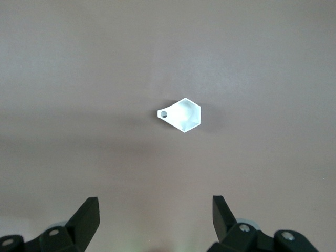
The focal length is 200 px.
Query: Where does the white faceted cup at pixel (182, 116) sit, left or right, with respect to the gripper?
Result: right
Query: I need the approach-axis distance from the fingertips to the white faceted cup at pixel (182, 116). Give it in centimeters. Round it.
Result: 44
